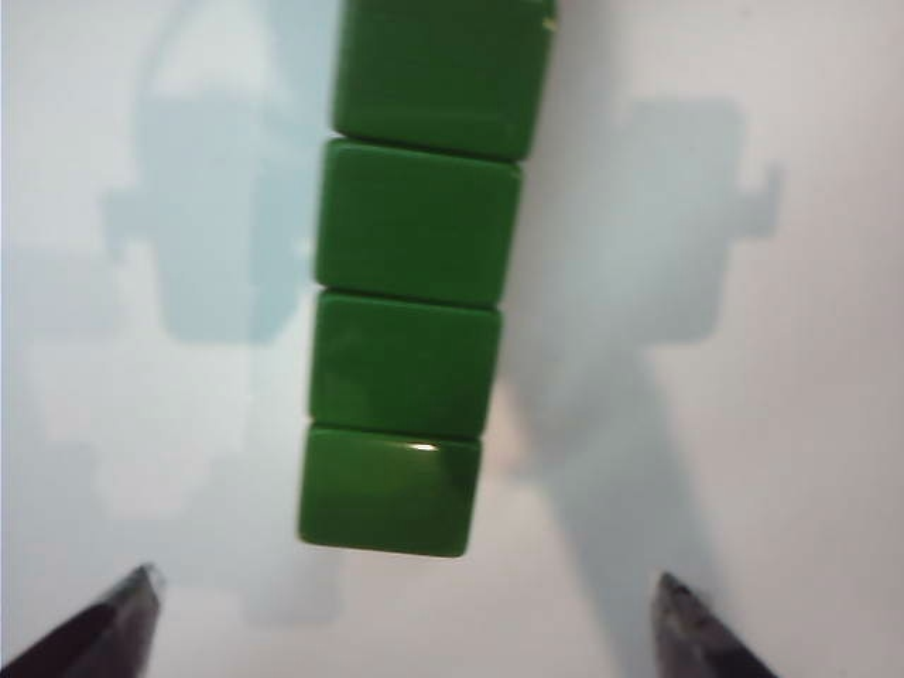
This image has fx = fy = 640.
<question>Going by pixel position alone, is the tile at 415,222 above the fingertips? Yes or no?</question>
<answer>Yes</answer>
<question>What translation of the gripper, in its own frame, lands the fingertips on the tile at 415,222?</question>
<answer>Left 2 mm, then up 34 mm, then forward 71 mm</answer>
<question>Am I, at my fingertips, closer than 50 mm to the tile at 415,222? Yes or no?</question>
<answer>No</answer>
